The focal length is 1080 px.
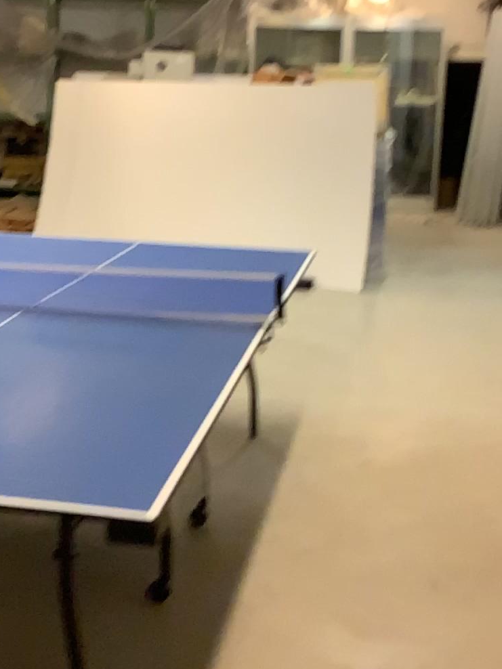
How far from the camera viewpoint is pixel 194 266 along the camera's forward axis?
337cm

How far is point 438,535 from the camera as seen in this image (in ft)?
12.0

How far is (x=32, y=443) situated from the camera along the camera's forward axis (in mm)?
2208

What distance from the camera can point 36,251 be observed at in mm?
3794

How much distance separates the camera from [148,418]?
238 centimetres

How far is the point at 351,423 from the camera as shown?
4712mm

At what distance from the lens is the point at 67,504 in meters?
2.00

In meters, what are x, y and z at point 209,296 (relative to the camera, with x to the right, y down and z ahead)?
(-0.12, -0.11, 3.14)

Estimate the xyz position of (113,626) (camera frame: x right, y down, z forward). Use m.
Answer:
(-0.38, 0.79, 3.01)

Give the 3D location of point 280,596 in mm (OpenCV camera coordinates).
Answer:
(84, 755, 3211)

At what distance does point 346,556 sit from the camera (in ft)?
11.5

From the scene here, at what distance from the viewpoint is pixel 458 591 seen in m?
3.30
